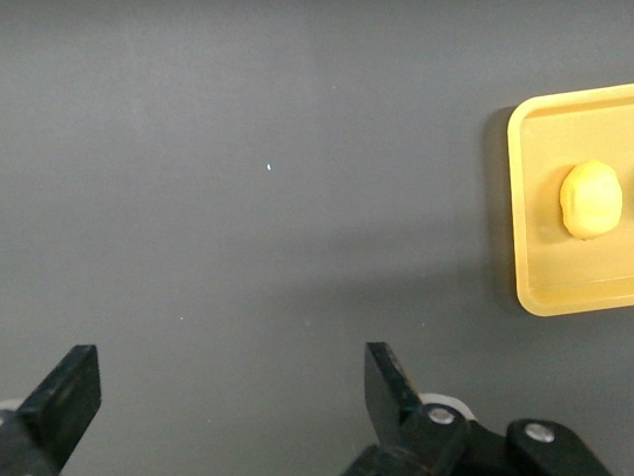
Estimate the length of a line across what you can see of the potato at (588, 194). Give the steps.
Actual size ~ 8.5 cm
Opposite edges: (581, 164), (599, 236)
Apparent size = sqrt((599 - 581)**2 + (236 - 164)**2) = 74 px
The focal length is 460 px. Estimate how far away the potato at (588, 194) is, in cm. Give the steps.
Depth = focal length * actual size / apparent size = 460 * 8.5 / 74 = 52.8 cm
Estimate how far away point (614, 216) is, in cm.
51.0
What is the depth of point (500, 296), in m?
0.57
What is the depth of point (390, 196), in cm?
55.8
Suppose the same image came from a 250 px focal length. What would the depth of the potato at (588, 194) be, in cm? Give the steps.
Depth = focal length * actual size / apparent size = 250 * 8.5 / 74 = 28.7 cm
